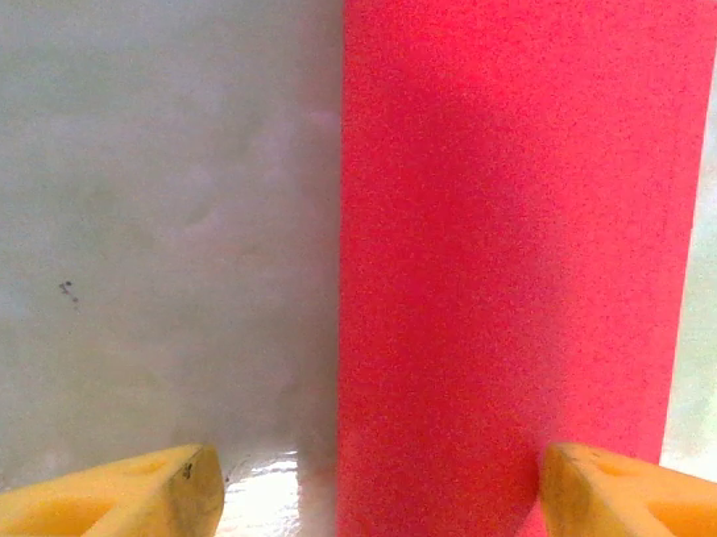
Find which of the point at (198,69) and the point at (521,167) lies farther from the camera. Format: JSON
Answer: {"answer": "point at (521,167)"}
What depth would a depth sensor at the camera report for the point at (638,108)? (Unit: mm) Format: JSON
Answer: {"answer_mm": 110}
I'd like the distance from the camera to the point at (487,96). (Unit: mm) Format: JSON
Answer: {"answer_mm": 97}
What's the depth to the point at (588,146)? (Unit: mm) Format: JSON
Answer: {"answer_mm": 107}
